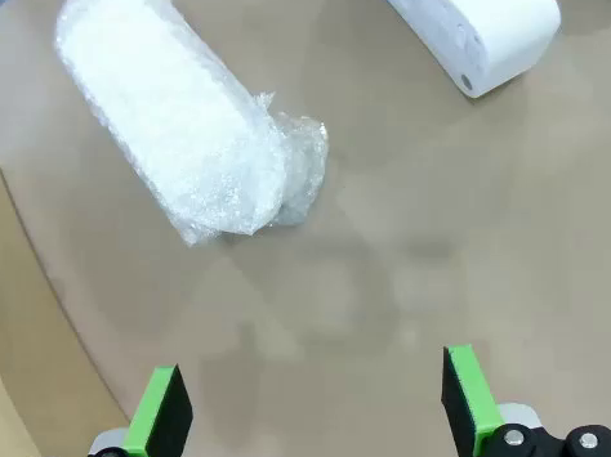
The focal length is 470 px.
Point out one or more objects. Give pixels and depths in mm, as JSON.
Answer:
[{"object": "wrapped clock", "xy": [174, 121], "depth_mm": 187}]

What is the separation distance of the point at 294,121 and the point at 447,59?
91 millimetres

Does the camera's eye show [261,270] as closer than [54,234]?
Yes

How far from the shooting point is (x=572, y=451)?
0.265 feet

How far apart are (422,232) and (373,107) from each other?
7.5 cm

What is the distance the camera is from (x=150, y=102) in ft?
0.627

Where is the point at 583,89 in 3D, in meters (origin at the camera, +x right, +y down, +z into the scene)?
(0.165, -0.084, 0.237)

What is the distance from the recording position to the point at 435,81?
9.90 inches

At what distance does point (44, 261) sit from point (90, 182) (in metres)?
0.063

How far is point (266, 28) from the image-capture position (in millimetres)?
272

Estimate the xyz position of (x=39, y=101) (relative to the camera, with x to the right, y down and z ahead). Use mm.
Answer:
(-194, -94, 295)

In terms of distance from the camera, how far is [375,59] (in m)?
0.258

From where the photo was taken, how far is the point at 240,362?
0.250 metres

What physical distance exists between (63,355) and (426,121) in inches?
9.74

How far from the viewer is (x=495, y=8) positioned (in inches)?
7.06

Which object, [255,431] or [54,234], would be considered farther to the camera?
[54,234]

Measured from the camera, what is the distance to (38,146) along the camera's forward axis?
290mm
